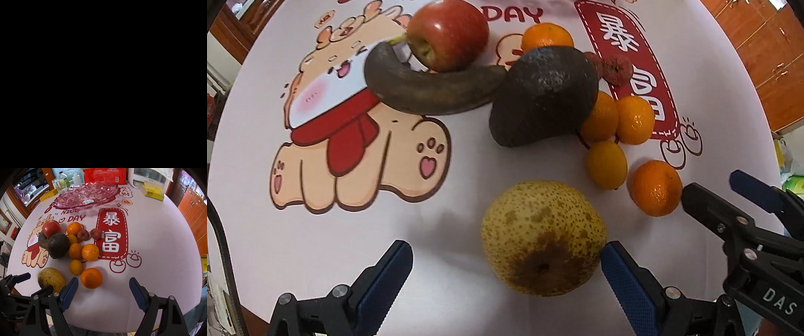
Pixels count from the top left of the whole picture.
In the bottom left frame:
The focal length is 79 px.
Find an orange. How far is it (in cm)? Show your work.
Location: (91, 276)
Edge pixels: (82, 283), (101, 272)
Span in pixels = √((101 - 82)² + (283 - 272)²) = 22 px
True span ≈ 4.4 cm
Distance = focal length · true span / span in pixels = 79 · 4.4 / 22 = 15.8 cm
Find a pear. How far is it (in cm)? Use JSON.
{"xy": [51, 279], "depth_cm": 13.1}
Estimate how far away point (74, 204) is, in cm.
28.8
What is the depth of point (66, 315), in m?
0.15
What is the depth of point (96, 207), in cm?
27.1
